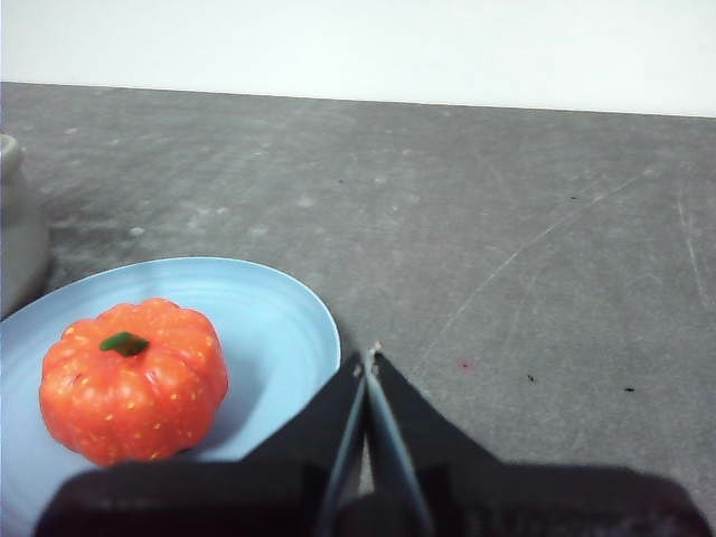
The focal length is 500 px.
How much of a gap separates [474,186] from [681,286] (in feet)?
0.668

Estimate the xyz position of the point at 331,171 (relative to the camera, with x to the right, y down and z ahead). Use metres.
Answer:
(-0.037, -0.100, 0.530)

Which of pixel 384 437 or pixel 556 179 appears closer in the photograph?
pixel 384 437

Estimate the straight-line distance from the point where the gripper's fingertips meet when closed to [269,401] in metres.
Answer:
0.155

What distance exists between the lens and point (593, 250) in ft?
1.306

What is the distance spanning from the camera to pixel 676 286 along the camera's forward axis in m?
0.358

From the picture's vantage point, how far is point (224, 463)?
5.7 cm

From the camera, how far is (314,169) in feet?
1.747

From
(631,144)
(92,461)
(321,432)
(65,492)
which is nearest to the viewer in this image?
(65,492)

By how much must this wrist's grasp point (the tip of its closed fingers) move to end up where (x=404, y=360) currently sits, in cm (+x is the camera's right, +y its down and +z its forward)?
(2.2, 3.0, 16.6)

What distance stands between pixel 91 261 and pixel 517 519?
0.405 meters

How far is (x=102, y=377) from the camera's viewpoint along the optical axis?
213mm

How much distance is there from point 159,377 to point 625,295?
0.299 m

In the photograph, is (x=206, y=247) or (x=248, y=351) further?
(x=206, y=247)

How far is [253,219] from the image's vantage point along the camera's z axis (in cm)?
44.2

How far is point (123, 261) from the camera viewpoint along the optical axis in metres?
0.387

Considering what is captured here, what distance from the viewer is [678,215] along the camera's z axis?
0.446 m

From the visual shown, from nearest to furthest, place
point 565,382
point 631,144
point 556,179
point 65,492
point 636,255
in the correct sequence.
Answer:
point 65,492
point 565,382
point 636,255
point 556,179
point 631,144

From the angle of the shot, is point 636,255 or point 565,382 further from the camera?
point 636,255

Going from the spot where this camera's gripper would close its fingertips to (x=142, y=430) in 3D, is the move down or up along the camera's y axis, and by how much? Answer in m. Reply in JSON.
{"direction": "down", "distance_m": 0.042}

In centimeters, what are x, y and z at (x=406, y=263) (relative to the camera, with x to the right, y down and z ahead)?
(3.0, -0.3, 38.4)

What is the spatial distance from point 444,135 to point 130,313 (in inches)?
18.34

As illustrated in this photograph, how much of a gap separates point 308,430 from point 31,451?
0.228 meters

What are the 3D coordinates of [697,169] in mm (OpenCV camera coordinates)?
(345, -102, 529)

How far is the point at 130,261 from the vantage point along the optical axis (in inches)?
15.25

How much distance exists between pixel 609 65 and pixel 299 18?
0.420 m

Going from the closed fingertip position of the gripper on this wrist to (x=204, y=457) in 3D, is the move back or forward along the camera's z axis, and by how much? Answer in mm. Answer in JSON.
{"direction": "forward", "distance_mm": 110}
